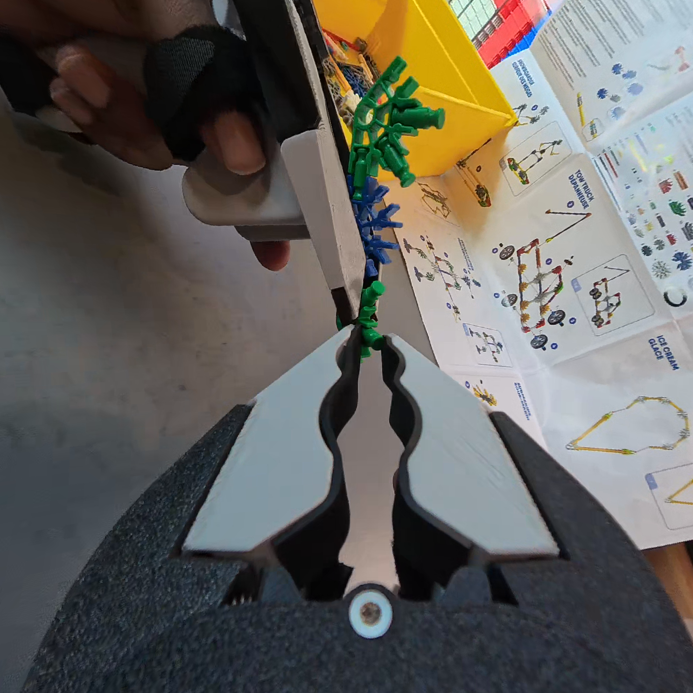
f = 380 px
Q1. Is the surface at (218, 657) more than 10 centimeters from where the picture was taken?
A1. No

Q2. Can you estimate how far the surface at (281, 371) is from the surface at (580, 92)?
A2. Approximately 43.5 centimeters

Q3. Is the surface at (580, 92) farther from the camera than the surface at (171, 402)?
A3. Yes

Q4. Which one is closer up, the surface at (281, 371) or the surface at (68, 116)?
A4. The surface at (68, 116)

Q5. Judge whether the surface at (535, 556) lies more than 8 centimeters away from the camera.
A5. No

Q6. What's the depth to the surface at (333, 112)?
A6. Approximately 17.2 centimeters

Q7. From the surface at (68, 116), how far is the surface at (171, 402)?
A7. Approximately 11.3 centimeters

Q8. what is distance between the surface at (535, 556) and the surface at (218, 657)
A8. Approximately 5.0 centimeters

